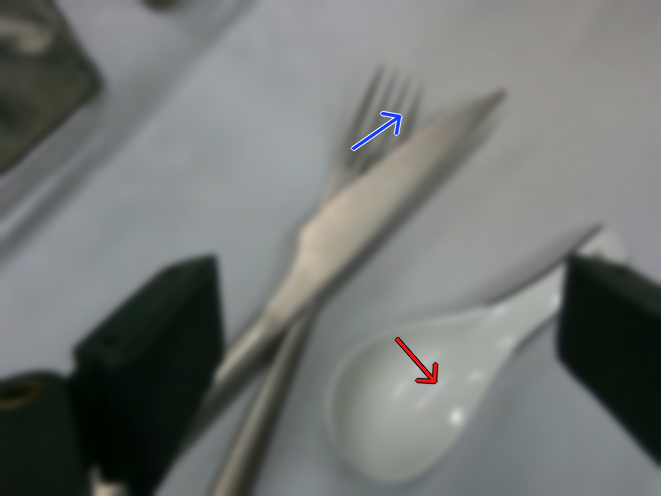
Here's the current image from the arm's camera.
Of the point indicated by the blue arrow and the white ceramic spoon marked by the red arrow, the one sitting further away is the point indicated by the blue arrow.
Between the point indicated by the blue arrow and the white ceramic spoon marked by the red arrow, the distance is 4 inches.
